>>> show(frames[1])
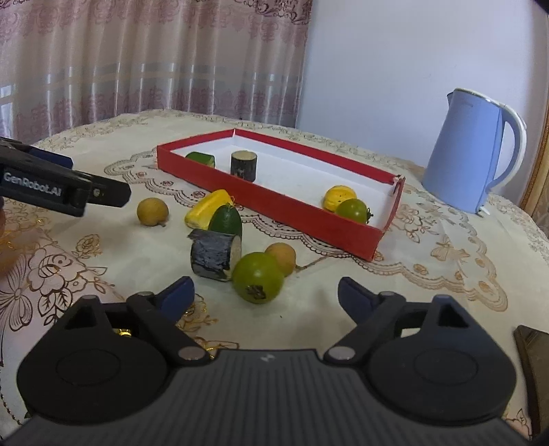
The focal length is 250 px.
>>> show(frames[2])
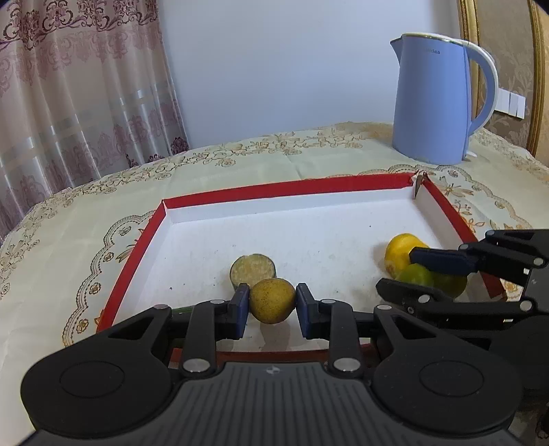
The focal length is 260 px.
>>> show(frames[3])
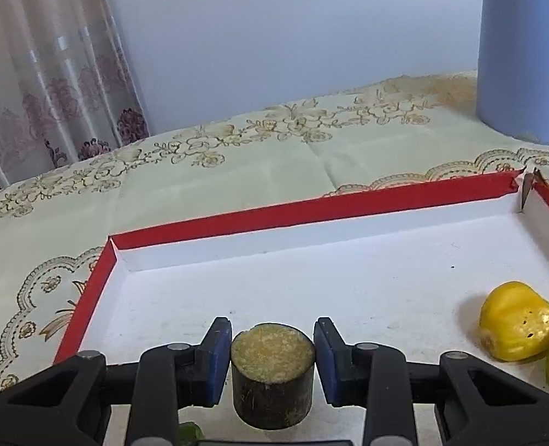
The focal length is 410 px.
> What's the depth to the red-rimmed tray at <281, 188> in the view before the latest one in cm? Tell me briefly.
28.8 centimeters.
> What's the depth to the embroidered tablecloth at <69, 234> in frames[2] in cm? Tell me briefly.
Somewhere near 33.1 centimeters.
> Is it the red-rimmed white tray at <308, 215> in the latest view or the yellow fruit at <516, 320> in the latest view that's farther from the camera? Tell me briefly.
Farther: the red-rimmed white tray
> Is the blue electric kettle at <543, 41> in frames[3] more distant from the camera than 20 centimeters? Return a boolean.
true
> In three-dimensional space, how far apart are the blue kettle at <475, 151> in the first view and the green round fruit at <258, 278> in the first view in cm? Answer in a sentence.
It comes to 46.4 centimeters.
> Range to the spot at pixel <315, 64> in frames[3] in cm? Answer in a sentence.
That's 104.2 centimeters.
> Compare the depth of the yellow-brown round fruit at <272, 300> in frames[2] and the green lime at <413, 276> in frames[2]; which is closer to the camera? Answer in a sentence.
It's the yellow-brown round fruit.
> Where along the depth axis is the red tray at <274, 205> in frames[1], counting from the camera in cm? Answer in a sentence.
It's 26.1 centimeters away.
